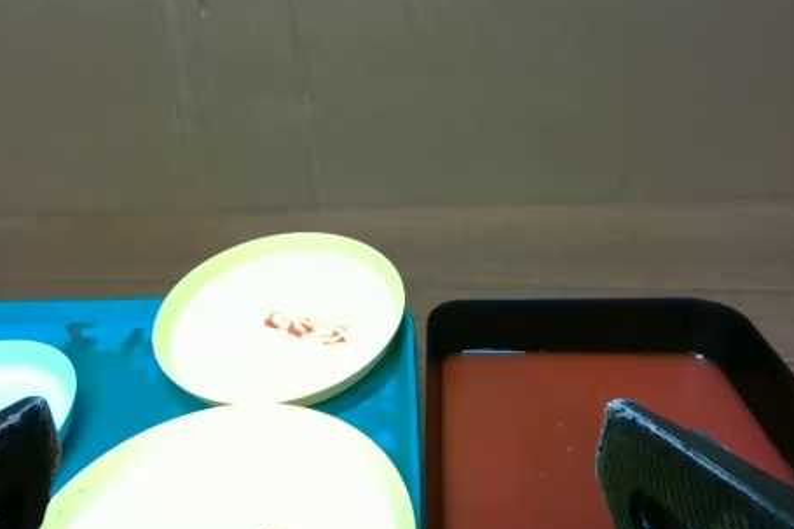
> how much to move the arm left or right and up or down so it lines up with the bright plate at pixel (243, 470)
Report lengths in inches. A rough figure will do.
2 to the left; 7 down
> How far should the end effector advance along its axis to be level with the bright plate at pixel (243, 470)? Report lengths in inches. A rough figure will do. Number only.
6
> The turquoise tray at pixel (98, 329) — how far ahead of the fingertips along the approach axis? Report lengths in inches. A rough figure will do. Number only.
13
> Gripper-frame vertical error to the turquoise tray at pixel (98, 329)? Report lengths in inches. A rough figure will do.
8 down
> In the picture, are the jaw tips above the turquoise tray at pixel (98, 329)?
no
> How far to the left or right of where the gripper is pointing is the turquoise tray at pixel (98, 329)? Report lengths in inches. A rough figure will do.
8 to the left
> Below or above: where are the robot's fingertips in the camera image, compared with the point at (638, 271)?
below
